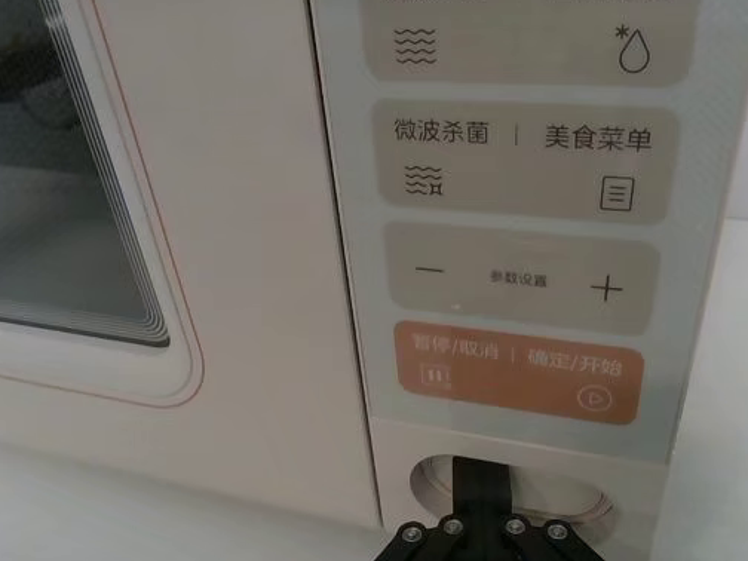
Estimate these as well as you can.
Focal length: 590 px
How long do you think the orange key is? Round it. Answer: 6 cm
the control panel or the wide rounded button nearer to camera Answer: the control panel
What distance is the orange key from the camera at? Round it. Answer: 14 cm
